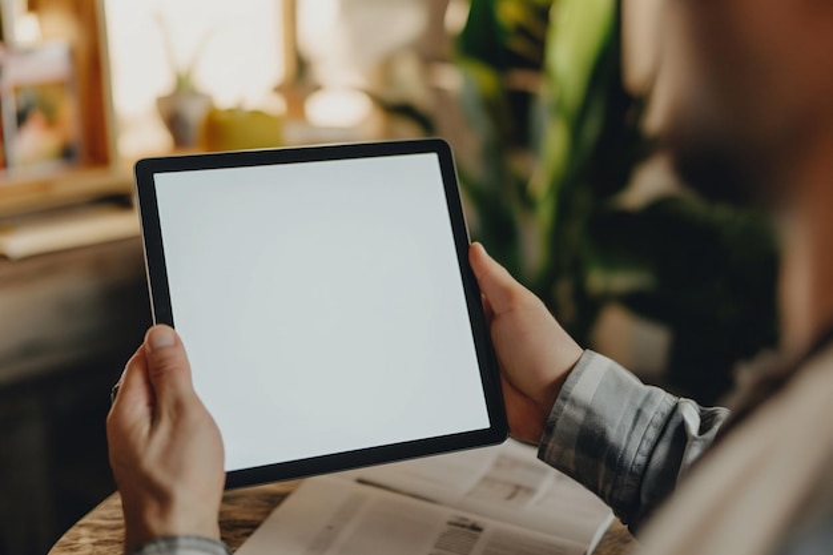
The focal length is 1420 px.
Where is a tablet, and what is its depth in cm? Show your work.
Location: (322, 302)
Endpoints: (147, 159), (477, 446)
Span in the image = sqrt((477 - 147)^2 + (446 - 159)^2) = 437 px
Real span: about 31.6 cm
Depth = focal length * real span / span in the image = 1420 * 31.6 / 437 = 102.7 cm
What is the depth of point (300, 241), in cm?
103.3
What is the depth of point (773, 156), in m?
0.721
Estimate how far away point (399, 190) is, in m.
1.069
